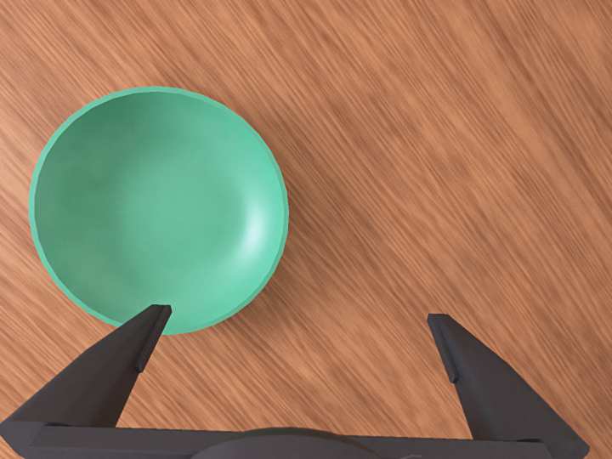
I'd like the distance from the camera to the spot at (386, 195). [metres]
It's roughly 0.240 m from the lens.
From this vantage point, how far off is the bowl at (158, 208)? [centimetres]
It's about 21.7 cm away.
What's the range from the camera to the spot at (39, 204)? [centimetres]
Roughly 18.9 cm.
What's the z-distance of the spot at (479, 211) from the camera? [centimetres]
Around 25.1 cm.
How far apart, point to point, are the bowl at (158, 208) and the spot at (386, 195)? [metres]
Around 0.156 m, point to point.
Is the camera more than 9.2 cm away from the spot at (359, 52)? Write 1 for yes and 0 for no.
1
